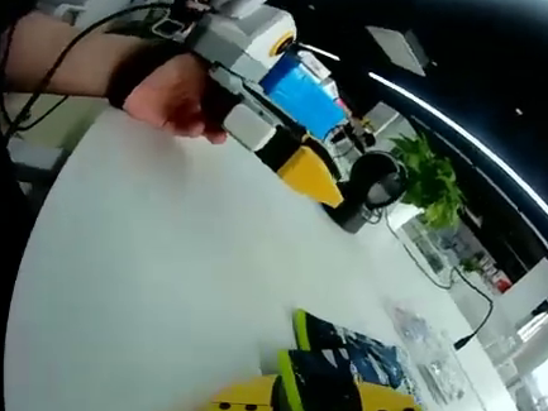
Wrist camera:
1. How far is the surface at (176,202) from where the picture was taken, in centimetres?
~18.4 cm
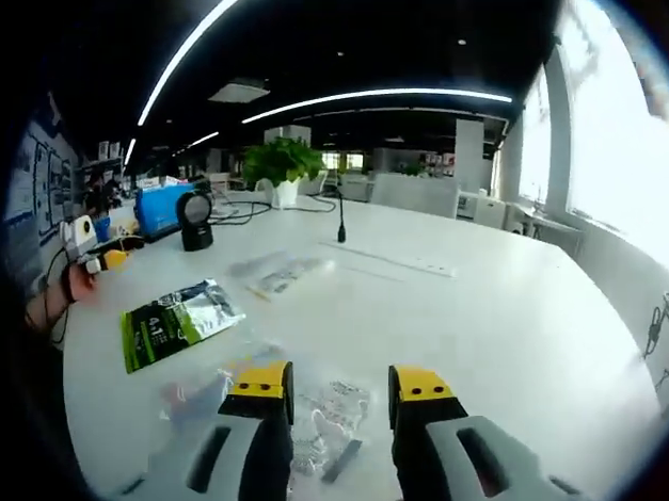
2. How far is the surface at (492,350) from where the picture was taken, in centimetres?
~18.7 cm
